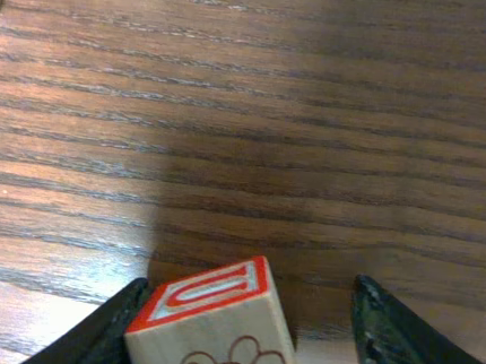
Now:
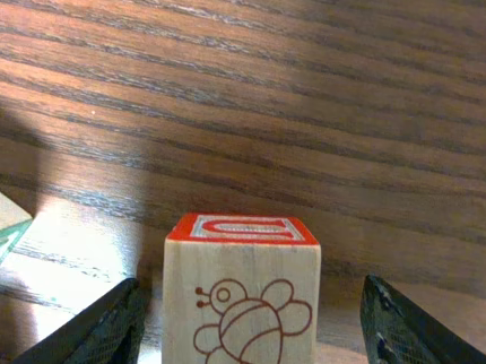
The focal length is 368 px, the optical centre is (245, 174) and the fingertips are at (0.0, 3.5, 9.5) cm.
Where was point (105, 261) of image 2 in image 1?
[27, 336]
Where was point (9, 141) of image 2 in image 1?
out of view
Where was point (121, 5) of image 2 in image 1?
[25, 88]
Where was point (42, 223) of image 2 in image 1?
out of view
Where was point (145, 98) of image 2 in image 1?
[52, 174]
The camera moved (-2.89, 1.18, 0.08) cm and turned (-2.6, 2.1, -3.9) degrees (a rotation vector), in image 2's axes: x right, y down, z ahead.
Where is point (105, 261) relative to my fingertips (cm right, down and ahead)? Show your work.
Same point in image 1: (27, 336)
Lens distortion: small
With the camera's turn undone = (27, 336) rotated by (2.6, -2.1, 3.9) degrees = (2, 304)
Shift in x = 2 - 105 = -103 px
Pixels from centre = 2 - 245 = -243 px
Depth = (focal length * move right - pixels from centre * move ahead) / shift = (368 * (-2.89) - (-243) * 0.08) / (-103) = (-1063.52 - (-19.44)) / (-103) = -1044.08 / (-103) = 10.1 cm
Right of the camera = (x - centre x) * depth / focal length = (105 - 245) * 10.1 / 368 = -3.8 cm
Down from the camera = (y - centre y) * depth / focal length = (261 - 174) * 10.1 / 368 = 2.4 cm
Offset = (right, down, depth) - fingertips = (-3.8, 2.4, 10.1) - (0.0, 3.5, 9.5) = (-3.8, -1.1, 0.6) cm
Between the fingers? maybe
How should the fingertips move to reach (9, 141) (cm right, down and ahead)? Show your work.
Same point in image 1: out of view, so can't triangulate
Depth: about 9.5 cm
Right of the camera = (x - centre x) * depth / focal length = (9 - 245) * 9.5 / 368 = -6.1 cm
Down from the camera = (y - centre y) * depth / focal length = (141 - 174) * 9.5 / 368 = -0.9 cm
Offset = (right, down, depth) - fingertips = (-6.1, -0.9, 9.5) - (0.0, 3.5, 9.5) = (-6.1, -4.4, 0.0) cm
Between the fingers? no
